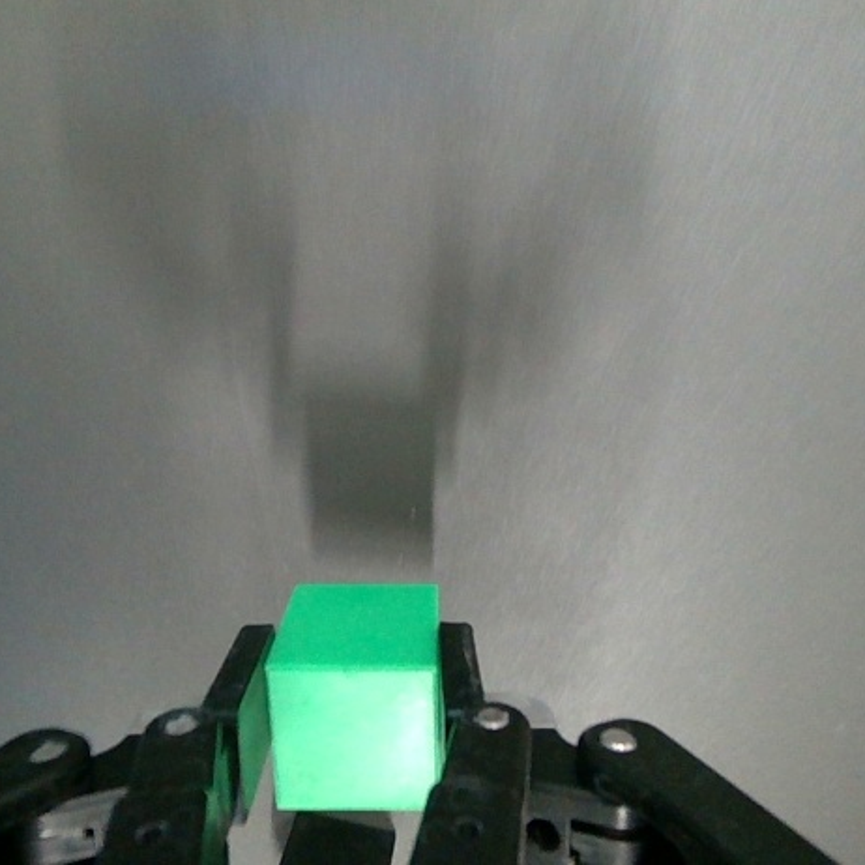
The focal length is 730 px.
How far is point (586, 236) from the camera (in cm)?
17.4
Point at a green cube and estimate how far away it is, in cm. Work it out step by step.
Position in the image: (354, 703)
Opposite edges: (354, 585), (354, 809)
Apparent size = 809 - 585 = 224 px
Real size ≈ 4.7 cm
Distance = focal length * real size / apparent size = 730 * 4.7 / 224 = 15.3 cm
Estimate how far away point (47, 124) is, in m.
0.184
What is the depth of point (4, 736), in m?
0.256
